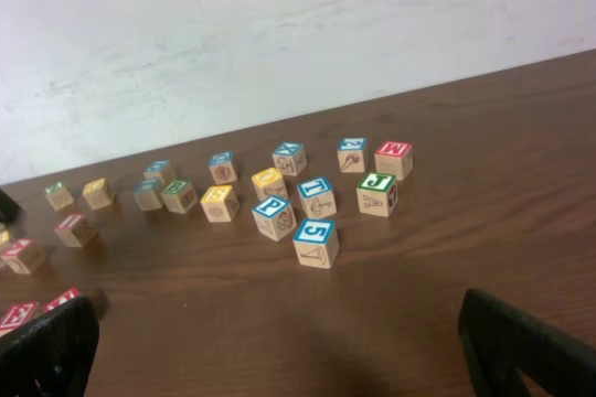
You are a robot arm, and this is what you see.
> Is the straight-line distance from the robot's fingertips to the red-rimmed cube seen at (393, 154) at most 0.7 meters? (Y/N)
Y
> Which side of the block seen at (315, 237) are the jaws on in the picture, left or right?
left
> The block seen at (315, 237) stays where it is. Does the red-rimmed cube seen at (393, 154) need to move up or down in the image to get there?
down
